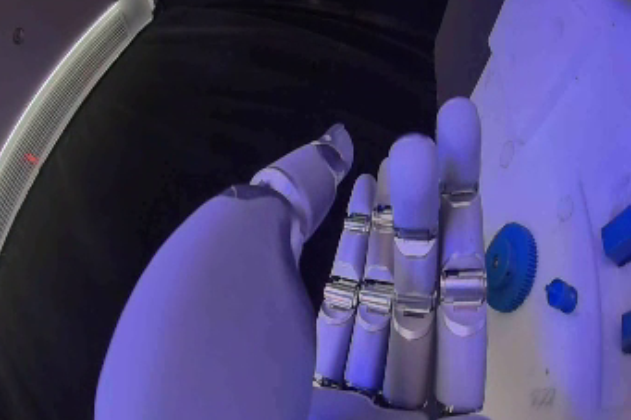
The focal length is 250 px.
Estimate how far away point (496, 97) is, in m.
0.219
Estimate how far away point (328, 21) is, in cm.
99.8
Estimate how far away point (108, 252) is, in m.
0.716
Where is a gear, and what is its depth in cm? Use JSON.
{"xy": [511, 267], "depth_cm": 14.9}
